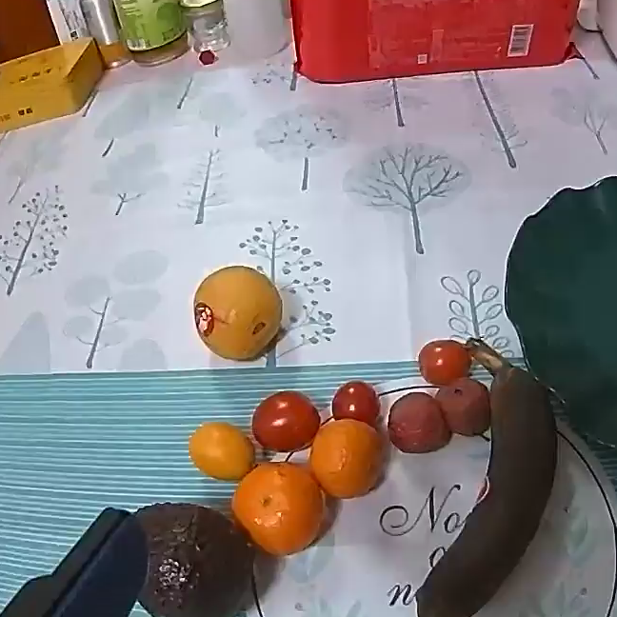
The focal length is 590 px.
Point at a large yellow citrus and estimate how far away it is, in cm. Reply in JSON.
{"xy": [235, 309], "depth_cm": 31.5}
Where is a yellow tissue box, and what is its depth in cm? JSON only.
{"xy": [45, 86], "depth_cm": 49.4}
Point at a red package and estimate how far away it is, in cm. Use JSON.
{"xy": [378, 12], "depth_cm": 44.6}
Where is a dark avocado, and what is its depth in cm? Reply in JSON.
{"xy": [198, 554], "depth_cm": 23.0}
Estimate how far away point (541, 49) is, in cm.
51.0
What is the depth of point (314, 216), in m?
0.412
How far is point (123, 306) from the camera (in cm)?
37.2
